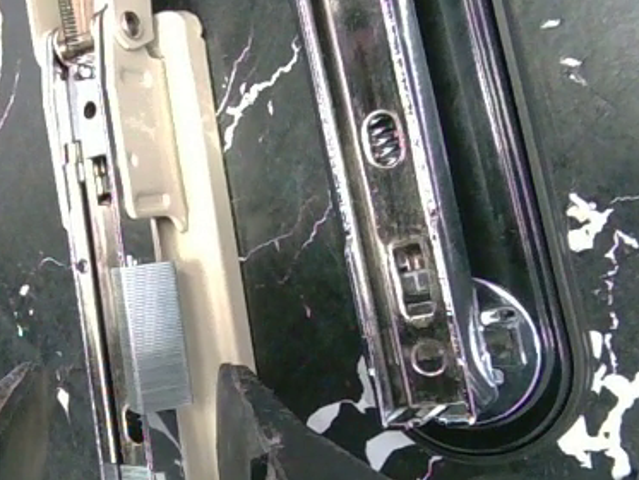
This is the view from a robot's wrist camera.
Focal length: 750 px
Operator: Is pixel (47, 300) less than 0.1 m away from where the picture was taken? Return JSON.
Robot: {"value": false}
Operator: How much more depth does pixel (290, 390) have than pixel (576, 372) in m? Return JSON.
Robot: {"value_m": 0.033}
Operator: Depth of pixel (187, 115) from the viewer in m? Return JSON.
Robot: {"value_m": 0.169}
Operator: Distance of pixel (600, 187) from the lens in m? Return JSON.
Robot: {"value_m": 0.145}
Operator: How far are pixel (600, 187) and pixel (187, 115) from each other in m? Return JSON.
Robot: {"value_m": 0.085}
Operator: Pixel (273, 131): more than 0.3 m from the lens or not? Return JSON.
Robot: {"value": false}
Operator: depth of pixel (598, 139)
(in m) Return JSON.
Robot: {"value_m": 0.144}
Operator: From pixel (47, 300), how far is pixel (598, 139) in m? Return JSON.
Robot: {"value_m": 0.146}
